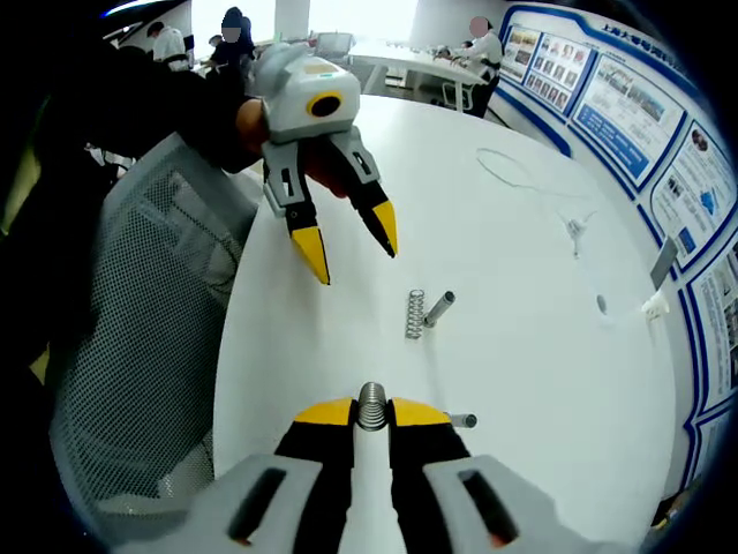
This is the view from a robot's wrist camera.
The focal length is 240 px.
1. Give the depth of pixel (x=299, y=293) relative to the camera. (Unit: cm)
That's 25.1 centimeters.
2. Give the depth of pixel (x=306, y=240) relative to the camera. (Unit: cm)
That's 17.9 centimeters.
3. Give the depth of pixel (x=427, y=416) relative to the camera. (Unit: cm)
That's 8.3 centimeters.
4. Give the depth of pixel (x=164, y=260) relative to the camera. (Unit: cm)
That's 18.1 centimeters.
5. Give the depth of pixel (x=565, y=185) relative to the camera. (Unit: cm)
That's 50.9 centimeters.
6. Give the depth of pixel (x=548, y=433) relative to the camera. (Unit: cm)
That's 19.8 centimeters.
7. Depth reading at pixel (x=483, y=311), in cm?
It's roughly 26.9 centimeters from the lens.
